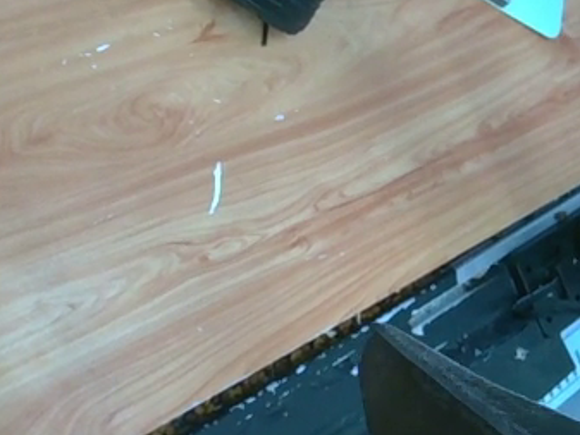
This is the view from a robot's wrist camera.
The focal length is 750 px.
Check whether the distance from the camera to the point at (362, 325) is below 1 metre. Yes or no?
Yes.
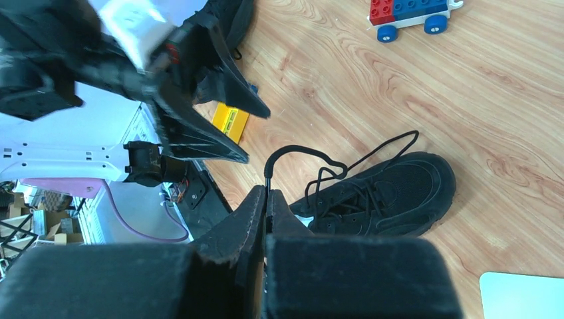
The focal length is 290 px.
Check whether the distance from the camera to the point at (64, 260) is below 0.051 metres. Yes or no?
Yes.
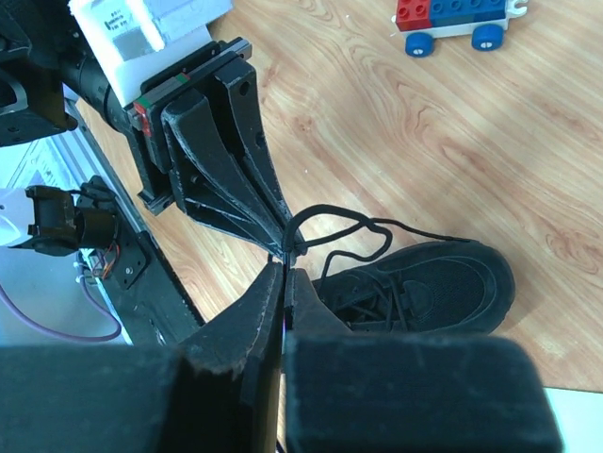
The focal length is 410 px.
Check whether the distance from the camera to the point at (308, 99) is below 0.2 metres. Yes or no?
No.
